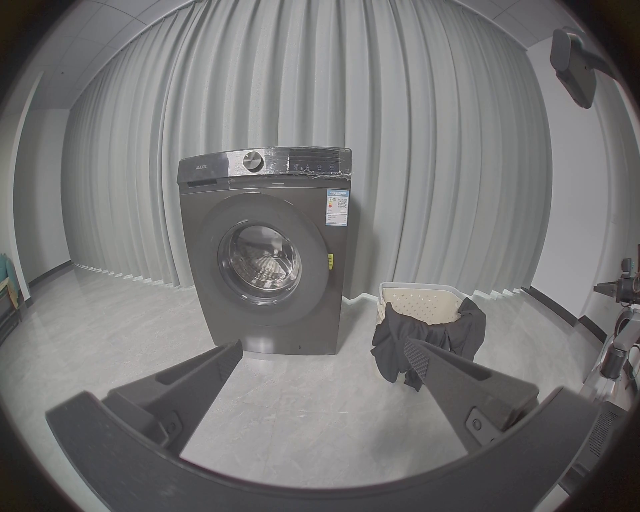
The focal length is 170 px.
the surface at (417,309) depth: 29.0 inches
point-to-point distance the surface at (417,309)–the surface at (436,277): 22.7 inches
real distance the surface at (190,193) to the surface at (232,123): 27.0 inches
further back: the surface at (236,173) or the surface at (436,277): The surface at (436,277)
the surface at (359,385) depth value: 23.6 inches
